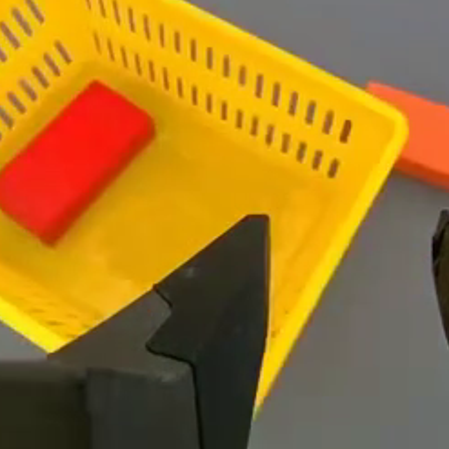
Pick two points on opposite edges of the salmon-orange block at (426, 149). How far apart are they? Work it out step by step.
True span ≈ 3.3 cm
Edge pixels: (416, 179), (443, 103)
Span in pixels = sqrt((443 - 416)^2 + (179 - 103)^2) = 81 px
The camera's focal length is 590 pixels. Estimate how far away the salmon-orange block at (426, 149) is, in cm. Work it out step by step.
Depth = focal length * true span / span in pixels = 590 * 3.3 / 81 = 24.0 cm
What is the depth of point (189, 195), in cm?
23.9
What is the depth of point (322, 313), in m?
0.22
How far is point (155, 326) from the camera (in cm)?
6.6
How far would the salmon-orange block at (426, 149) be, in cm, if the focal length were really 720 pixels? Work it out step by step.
Depth = focal length * true span / span in pixels = 720 * 3.3 / 81 = 29.3 cm
